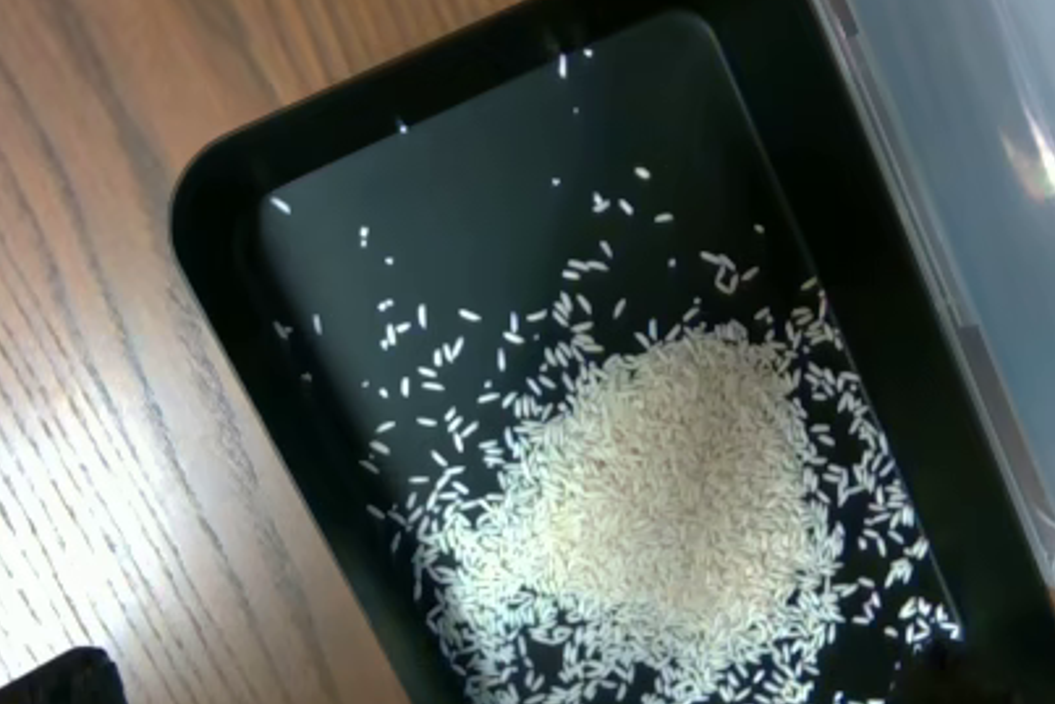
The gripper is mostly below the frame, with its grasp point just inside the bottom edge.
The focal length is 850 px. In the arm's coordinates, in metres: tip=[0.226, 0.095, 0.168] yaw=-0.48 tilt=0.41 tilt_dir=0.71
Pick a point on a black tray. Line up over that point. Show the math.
Black tray: pixel (705, 98)
Going straight down, the gripper lands at: (413, 455)
Offset right in the picture ≈ 0.091 m
Offset up in the picture ≈ 0.114 m
Picture right, in the arm's axes = (cos(yaw), sin(yaw)) = (cos(-0.48), sin(-0.48)) = (0.887, -0.462)
Picture up, in the arm's axes = (-sin(yaw), cos(yaw)) = (0.462, 0.887)
Move = offset right * picture right + offset up * picture up = 0.091 * (0.887, -0.462) + 0.114 * (0.462, 0.887) = (0.133, 0.059) m
New position = tip + move = (0.226, 0.095) + (0.133, 0.059) = (0.359, 0.154) m
Length of the move = sqrt(0.133^2 + 0.059^2) = 0.145 m
Lined up already (within 0.02 m)? 0.145 >= 0.02, so no
